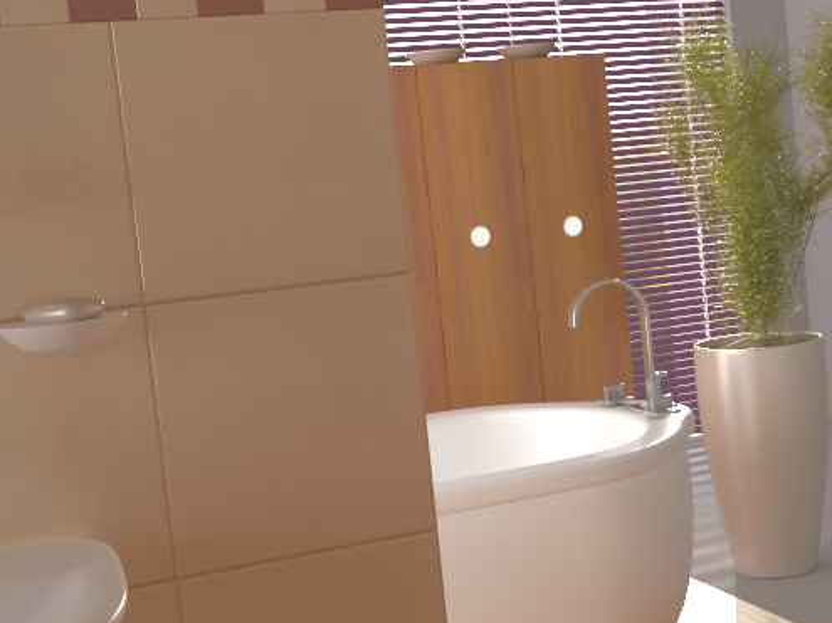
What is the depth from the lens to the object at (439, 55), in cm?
413.4
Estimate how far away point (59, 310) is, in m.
1.331
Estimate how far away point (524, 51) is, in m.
4.216
